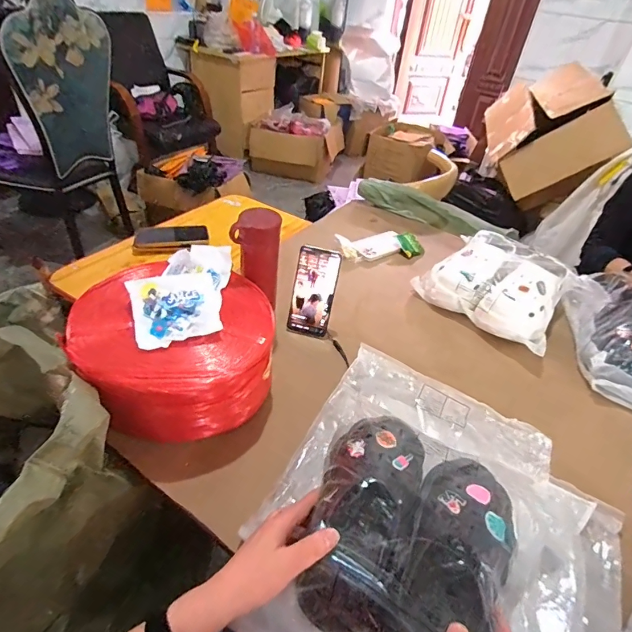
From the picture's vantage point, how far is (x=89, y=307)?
1.820 feet

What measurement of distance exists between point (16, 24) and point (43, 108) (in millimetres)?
304

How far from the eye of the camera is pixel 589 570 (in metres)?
0.492

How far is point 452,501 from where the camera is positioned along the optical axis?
0.444m

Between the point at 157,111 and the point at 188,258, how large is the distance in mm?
2309

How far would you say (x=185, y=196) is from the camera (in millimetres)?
2107

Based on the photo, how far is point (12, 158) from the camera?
5.514 ft

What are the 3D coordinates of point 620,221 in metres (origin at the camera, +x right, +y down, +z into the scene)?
(0.852, -0.265, 1.114)

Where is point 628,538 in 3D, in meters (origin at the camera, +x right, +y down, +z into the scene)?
(0.422, 0.301, 0.539)

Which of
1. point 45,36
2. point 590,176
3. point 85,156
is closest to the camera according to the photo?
point 45,36

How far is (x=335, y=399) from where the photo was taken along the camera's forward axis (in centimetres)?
62.4

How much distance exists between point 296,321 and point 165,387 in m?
0.311

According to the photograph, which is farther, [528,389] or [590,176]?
[590,176]

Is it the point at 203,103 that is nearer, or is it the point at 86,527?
the point at 86,527

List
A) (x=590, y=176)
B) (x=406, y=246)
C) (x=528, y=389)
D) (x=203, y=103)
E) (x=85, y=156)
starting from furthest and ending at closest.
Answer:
(x=203, y=103), (x=590, y=176), (x=85, y=156), (x=406, y=246), (x=528, y=389)

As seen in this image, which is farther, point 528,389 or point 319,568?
point 528,389

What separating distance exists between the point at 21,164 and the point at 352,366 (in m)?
1.855

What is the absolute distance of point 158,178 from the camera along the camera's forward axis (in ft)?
6.640

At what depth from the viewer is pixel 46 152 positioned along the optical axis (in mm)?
1574

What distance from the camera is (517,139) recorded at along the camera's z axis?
2.297 meters

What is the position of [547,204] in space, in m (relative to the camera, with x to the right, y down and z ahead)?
(1.391, -0.669, 2.395)

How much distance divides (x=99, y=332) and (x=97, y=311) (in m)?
0.034

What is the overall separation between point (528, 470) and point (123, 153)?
262.4cm
